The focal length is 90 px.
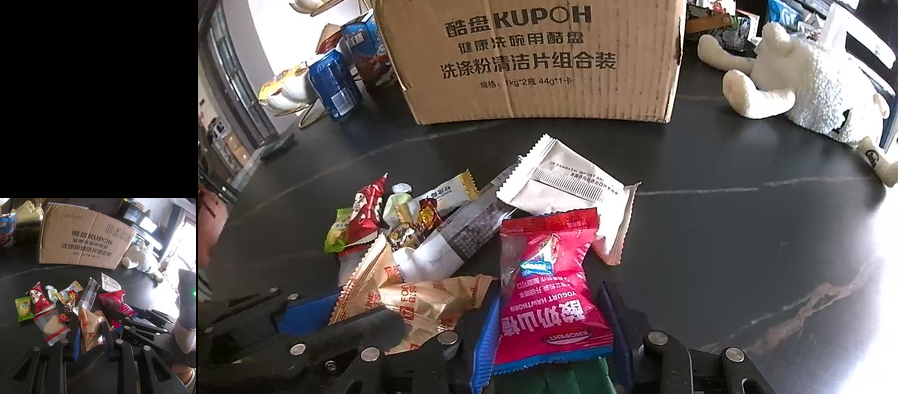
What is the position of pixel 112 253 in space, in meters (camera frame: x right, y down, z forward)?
(0.041, -0.117, 0.233)

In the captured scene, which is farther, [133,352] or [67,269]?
[67,269]

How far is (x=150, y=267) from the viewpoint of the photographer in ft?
1.360

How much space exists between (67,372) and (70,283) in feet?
0.562

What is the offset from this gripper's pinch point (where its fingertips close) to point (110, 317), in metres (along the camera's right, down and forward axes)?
(0.032, -0.003, 0.032)

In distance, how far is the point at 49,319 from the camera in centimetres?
12.4

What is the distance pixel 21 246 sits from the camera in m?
0.209

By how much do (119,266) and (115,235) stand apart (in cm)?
17.1

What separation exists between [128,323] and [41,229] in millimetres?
230

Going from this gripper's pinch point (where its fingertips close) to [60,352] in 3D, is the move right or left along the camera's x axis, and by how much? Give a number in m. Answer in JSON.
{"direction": "left", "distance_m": 0.019}

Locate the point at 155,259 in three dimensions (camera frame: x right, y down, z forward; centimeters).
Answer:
(34.4, -22.0, 43.9)

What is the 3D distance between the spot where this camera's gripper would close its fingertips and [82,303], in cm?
4.4

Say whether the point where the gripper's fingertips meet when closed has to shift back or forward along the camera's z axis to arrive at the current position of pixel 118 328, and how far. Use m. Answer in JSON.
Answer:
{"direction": "forward", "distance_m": 0.028}

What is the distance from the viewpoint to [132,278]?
334mm

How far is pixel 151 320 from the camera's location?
0.157 metres

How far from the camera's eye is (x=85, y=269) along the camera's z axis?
0.246 meters

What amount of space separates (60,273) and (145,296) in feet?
0.917

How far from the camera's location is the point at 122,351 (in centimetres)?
6.1

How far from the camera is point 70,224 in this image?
0.442 ft

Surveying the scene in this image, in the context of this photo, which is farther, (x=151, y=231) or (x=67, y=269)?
(x=151, y=231)

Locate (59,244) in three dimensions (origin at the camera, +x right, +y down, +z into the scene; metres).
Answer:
(-0.081, -0.113, 0.166)

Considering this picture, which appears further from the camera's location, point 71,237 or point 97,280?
point 97,280

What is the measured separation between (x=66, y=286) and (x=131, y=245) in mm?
538

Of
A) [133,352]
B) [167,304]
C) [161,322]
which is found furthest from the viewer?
[167,304]

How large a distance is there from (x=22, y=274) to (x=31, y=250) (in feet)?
0.418

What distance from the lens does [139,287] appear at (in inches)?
12.56

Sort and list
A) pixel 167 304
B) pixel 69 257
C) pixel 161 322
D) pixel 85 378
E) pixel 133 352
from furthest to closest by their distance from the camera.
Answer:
pixel 167 304
pixel 69 257
pixel 161 322
pixel 85 378
pixel 133 352
